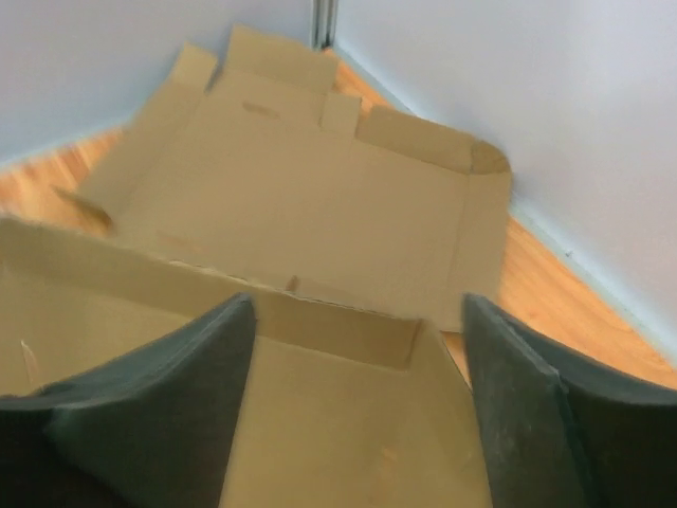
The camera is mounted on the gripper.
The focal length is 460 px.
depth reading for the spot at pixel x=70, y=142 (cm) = 65.2
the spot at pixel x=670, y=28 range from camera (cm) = 40.9
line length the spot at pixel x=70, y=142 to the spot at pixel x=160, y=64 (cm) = 17.3
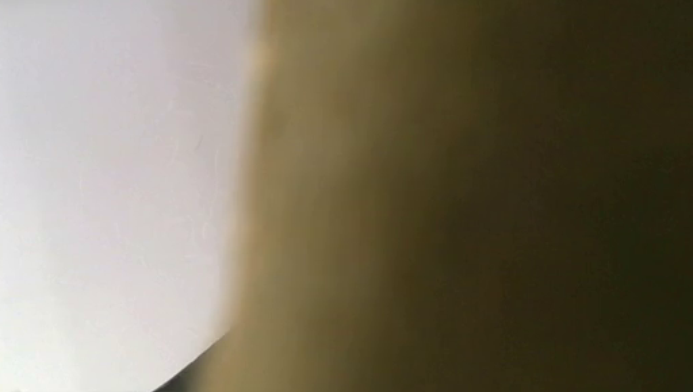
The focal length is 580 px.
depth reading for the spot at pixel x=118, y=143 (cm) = 73.9
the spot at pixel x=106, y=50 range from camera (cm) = 75.5
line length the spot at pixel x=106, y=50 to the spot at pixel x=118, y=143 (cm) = 12.8
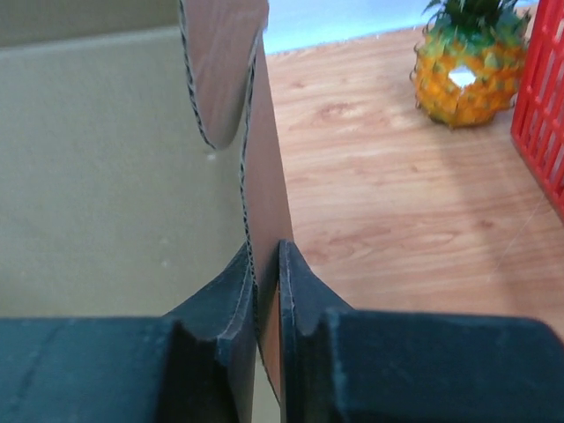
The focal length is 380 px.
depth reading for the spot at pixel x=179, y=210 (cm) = 17.2
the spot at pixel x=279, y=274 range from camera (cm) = 12.2
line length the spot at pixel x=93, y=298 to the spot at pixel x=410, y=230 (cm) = 25.3
